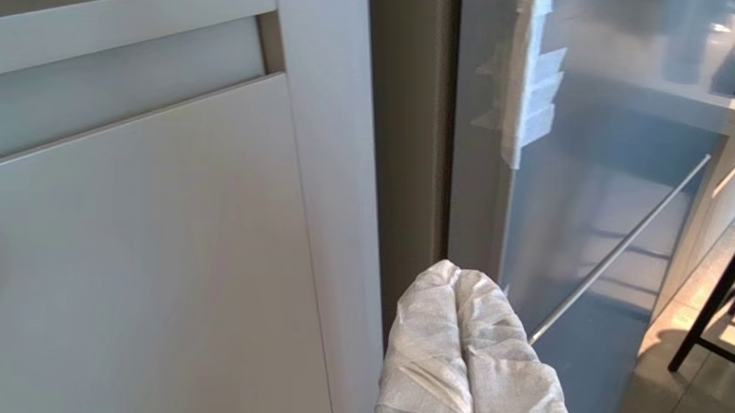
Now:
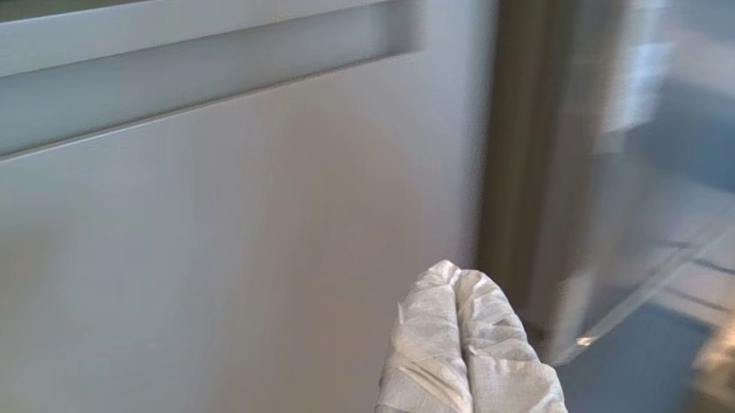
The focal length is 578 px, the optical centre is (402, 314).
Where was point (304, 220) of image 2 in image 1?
[190, 261]
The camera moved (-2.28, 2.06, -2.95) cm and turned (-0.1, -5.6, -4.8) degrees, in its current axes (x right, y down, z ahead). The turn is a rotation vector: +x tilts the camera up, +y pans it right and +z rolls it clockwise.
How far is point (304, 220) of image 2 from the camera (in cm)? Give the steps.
Same point in image 1: (190, 261)
Lens distortion: small
Corrected for the turn = (190, 261) rotated by (0.1, 5.6, 4.8) degrees = (257, 247)
Disparity in x = 257 - 304 = -47 px
Pixels from centre = 257 - 402 = -145 px
Depth = (focal length · move right - pixels from centre · move ahead) / disparity = (578 · (-2.28) - (-145) · (-2.95)) / (-47) = (-1317.84 - 427.75) / (-47) = -1745.59 / (-47) = 37.1 cm
